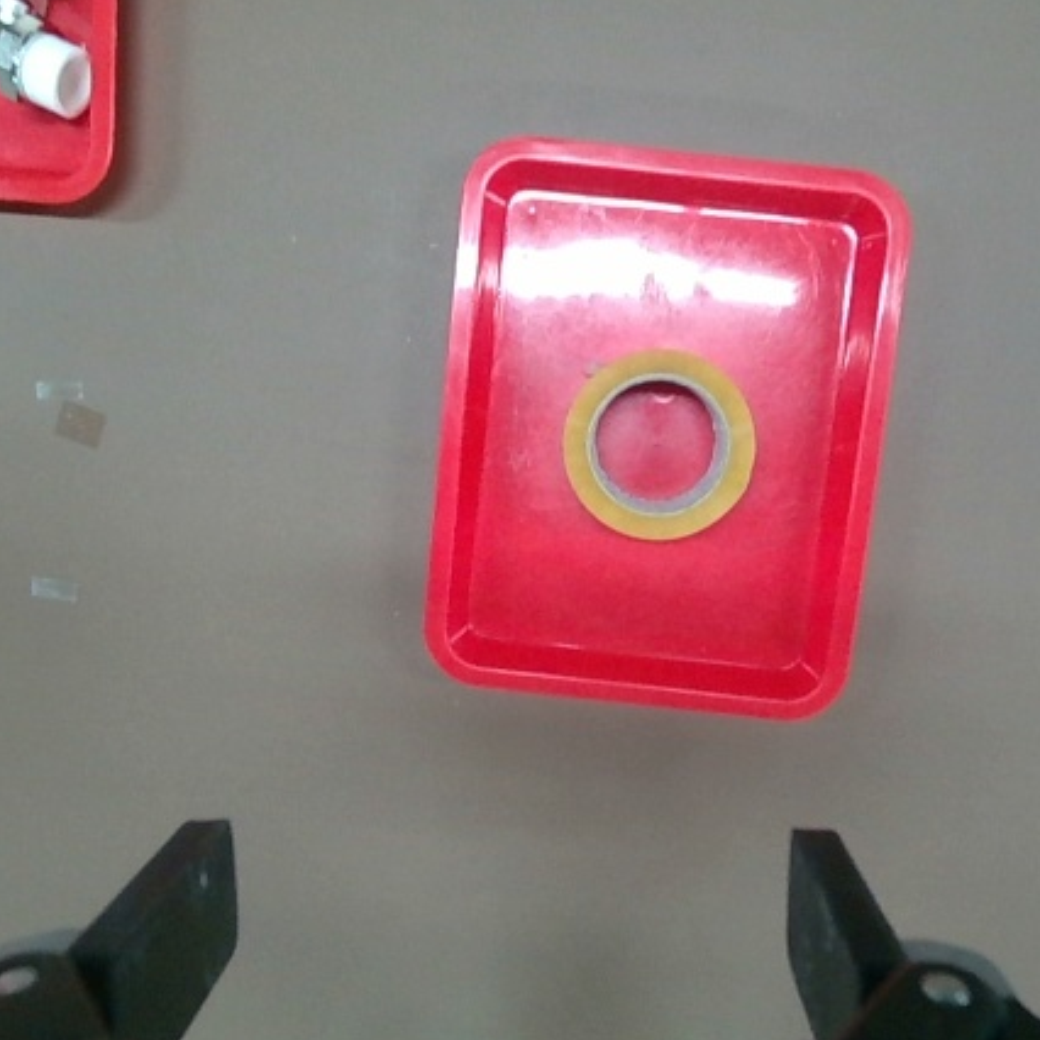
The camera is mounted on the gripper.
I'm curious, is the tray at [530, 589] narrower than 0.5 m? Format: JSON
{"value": true}
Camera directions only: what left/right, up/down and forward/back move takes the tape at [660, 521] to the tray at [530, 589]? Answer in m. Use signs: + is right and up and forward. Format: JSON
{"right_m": -0.079, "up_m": -0.045, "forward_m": 0.050}
